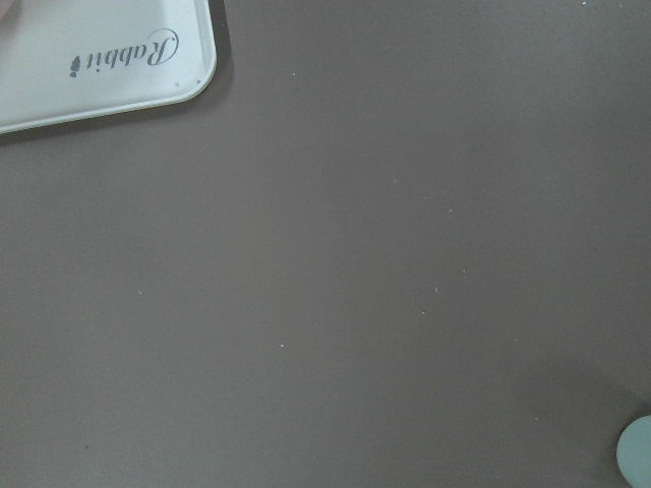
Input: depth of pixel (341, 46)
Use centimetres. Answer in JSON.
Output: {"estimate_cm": 36.3}
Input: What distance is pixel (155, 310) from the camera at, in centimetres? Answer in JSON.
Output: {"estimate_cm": 35.8}
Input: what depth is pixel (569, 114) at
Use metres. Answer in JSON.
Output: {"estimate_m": 0.356}
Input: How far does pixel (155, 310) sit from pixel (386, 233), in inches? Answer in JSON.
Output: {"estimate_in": 7.2}
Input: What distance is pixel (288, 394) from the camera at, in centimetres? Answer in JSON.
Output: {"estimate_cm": 35.2}
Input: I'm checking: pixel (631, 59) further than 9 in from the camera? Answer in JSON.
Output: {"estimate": true}
